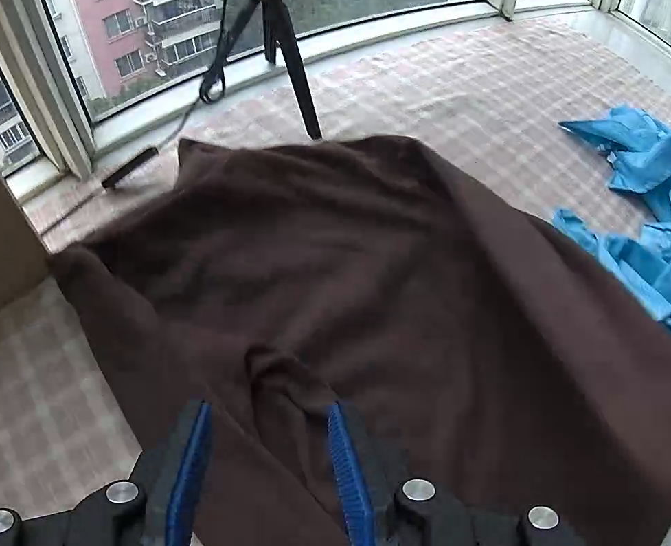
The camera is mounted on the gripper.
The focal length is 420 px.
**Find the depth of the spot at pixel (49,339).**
29.9 cm

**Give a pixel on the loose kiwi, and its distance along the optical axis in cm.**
not in the image

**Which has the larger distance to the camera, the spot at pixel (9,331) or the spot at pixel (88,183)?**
the spot at pixel (88,183)

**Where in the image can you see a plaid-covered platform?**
(16,417)

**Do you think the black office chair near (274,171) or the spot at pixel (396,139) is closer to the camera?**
black office chair not visible

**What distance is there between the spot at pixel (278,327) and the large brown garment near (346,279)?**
6.6 cm

